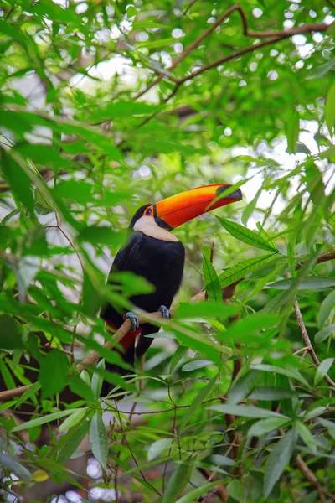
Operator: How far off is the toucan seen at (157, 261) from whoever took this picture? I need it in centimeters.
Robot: The camera is 177.8 centimeters from the toucan seen at (157, 261).
